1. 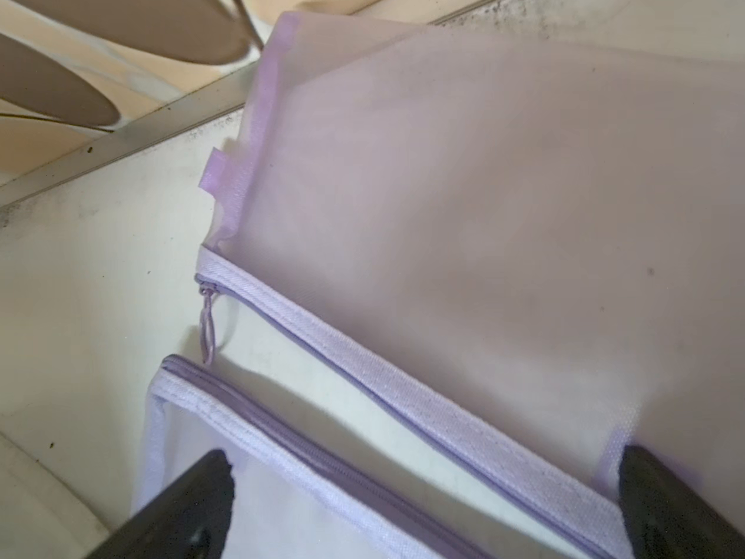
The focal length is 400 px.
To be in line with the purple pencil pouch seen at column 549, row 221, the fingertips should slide 3.7 centimeters to the right.
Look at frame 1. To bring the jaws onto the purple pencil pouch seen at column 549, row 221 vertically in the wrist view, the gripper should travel 4.3 centimeters up.
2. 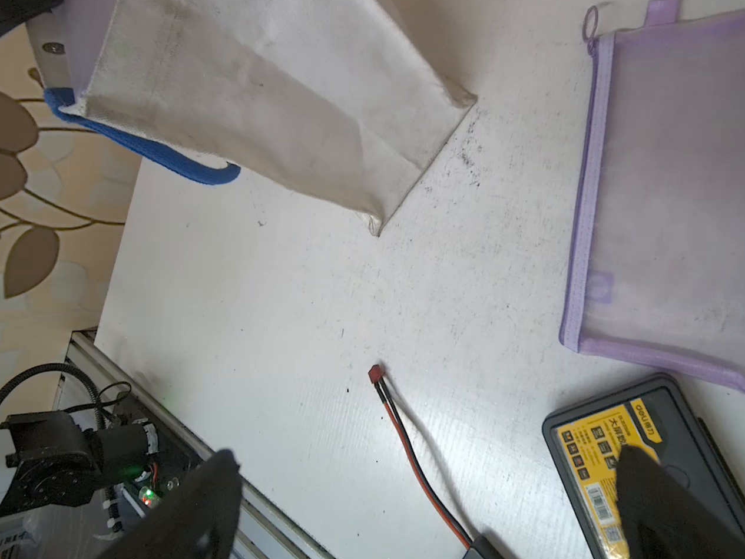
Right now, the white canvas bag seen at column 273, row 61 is 25.0 centimeters from the gripper tips.
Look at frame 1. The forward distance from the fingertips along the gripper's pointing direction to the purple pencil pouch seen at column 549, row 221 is 4.4 centimeters.
